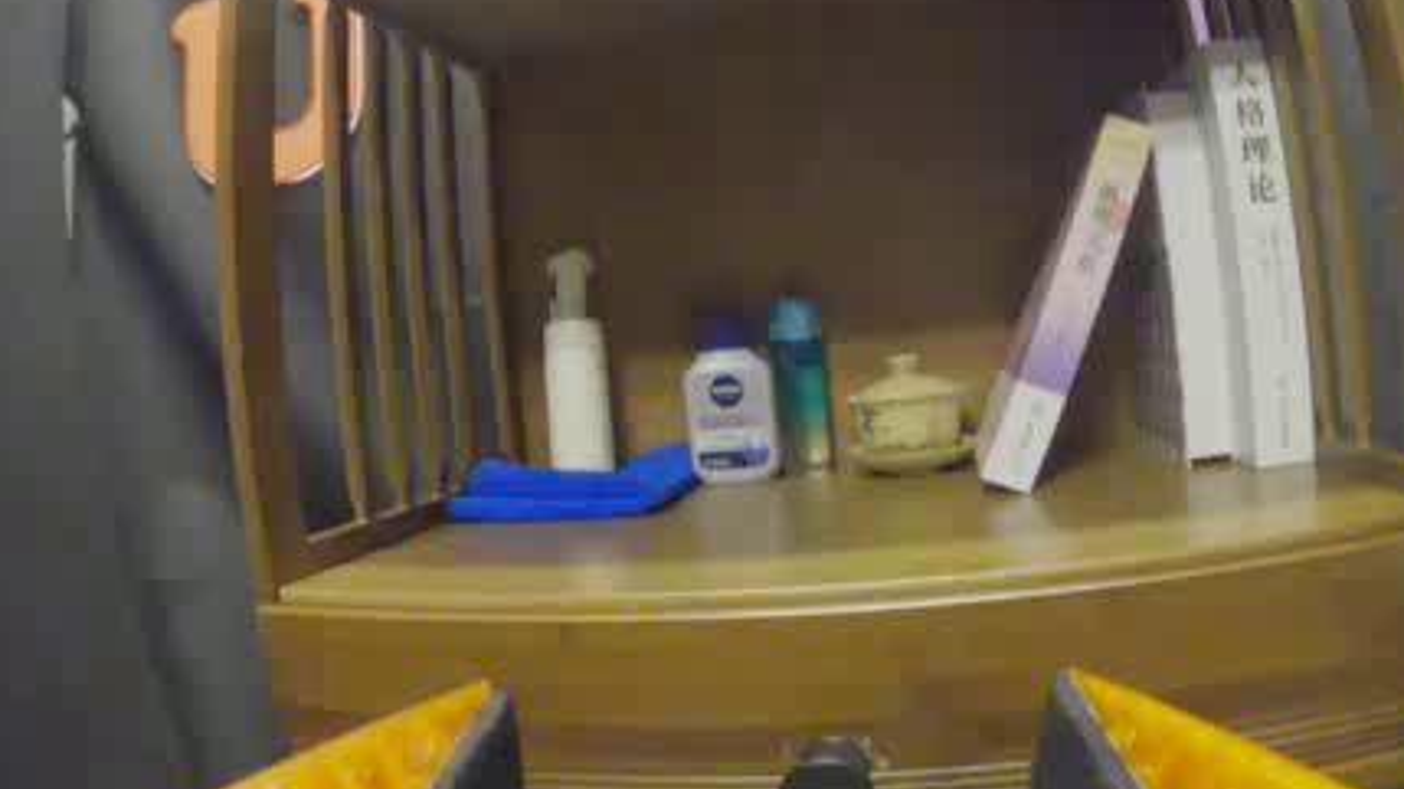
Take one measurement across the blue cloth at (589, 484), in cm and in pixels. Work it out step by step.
Physical span ≈ 15.9 cm
Edges: (454, 496), (696, 475)
Span in the image = sqrt((696 - 454)^2 + (496 - 475)^2) = 243 px
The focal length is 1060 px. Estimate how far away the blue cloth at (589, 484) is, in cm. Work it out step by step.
Distance = focal length * physical span / span in the image = 1060 * 15.9 / 243 = 69.4 cm
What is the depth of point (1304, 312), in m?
0.549
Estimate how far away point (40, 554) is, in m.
1.012
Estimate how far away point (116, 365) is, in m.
1.157
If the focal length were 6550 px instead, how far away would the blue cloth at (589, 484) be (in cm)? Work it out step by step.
Distance = focal length * physical span / span in the image = 6550 * 15.9 / 243 = 428.6 cm
